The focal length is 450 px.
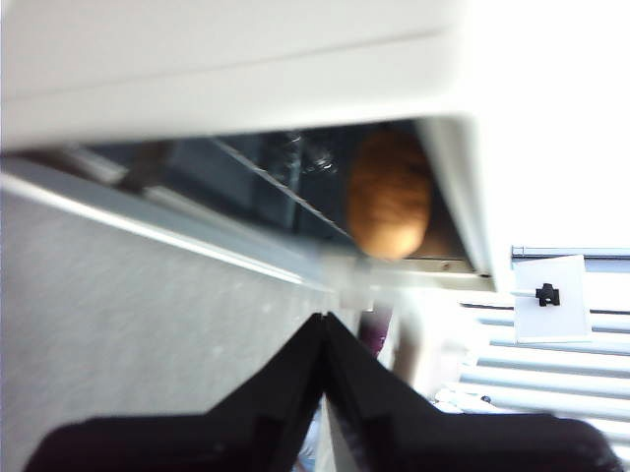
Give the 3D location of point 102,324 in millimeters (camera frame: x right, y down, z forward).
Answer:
(-122, 49, 250)

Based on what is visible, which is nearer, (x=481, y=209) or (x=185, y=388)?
(x=481, y=209)

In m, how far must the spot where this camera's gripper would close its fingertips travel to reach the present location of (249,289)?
0.27

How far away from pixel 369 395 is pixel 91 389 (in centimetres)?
21.4

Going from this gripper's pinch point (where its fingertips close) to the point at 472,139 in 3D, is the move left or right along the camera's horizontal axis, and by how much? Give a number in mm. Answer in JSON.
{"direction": "right", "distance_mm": 39}

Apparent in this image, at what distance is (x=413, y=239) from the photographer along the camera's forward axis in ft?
0.90

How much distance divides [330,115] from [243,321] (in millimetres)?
306

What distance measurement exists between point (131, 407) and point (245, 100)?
23.6 cm

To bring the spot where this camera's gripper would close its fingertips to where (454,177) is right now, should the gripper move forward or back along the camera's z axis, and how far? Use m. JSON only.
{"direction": "forward", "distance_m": 0.028}

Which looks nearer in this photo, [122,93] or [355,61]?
[355,61]

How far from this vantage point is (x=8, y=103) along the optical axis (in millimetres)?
122

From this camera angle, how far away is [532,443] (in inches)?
2.05

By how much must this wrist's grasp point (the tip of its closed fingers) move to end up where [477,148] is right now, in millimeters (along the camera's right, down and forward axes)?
(43, -54, 3)

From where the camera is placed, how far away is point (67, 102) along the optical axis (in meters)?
0.12

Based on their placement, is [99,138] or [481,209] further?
[481,209]

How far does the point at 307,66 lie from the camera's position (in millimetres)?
88

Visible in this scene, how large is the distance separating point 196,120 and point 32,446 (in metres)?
0.20

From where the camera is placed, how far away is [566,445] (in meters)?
0.05

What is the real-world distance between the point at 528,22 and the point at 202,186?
21.1 centimetres

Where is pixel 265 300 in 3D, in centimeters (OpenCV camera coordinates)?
(-5.2, 5.9, 41.0)

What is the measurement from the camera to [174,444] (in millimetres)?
53

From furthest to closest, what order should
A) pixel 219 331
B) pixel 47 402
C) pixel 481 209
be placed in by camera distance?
1. pixel 219 331
2. pixel 47 402
3. pixel 481 209

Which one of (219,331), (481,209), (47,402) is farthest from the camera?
(219,331)

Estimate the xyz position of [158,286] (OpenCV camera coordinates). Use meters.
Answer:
(-0.105, 0.032, 0.288)

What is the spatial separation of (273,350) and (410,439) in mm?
383

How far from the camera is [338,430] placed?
10.0 cm

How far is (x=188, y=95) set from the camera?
104mm
